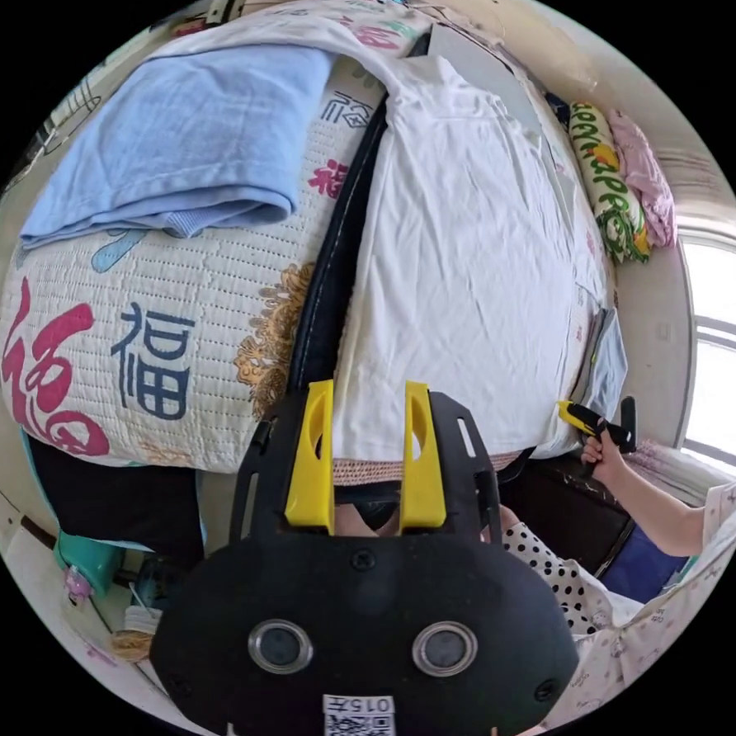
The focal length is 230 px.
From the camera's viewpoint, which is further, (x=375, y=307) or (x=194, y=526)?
(x=194, y=526)

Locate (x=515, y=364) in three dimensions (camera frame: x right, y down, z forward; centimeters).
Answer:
(24.9, -0.8, 34.9)

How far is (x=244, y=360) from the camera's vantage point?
19.5 centimetres

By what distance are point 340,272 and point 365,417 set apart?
0.151 metres

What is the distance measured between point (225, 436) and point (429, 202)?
1.124 feet

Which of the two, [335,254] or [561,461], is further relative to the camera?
[561,461]

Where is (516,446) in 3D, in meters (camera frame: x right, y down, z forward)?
(0.309, 0.161, 0.408)

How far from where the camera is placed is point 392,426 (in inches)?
10.26

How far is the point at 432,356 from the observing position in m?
0.270

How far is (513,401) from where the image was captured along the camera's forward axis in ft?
1.197

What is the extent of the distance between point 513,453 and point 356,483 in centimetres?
37.3

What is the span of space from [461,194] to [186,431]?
430 millimetres

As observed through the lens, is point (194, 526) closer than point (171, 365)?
No

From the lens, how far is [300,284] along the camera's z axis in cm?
21.4

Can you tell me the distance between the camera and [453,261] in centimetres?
26.4

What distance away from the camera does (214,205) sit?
14.3 centimetres

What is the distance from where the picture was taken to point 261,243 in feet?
0.626

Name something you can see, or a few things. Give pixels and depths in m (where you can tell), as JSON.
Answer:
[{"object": "folded blue garment", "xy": [176, 157]}, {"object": "white short sleeve", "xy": [457, 255], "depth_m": 0.266}]
